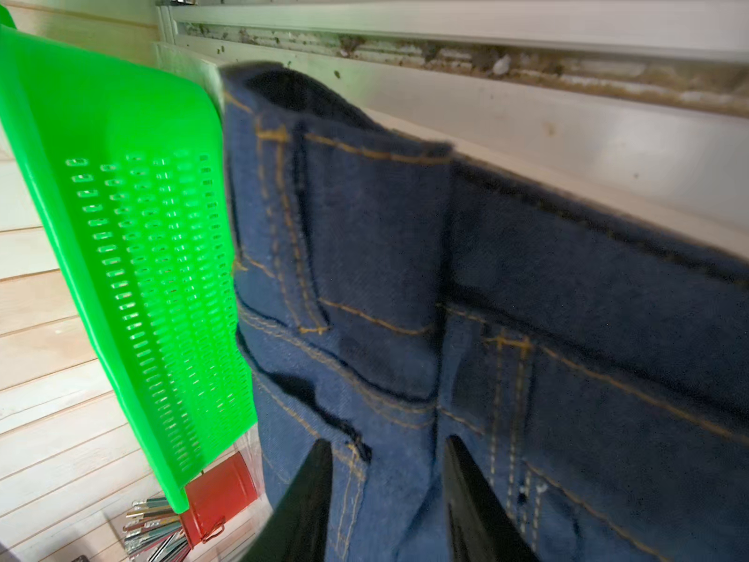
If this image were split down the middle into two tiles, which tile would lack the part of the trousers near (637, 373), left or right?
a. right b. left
b
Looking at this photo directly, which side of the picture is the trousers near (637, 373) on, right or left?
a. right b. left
a
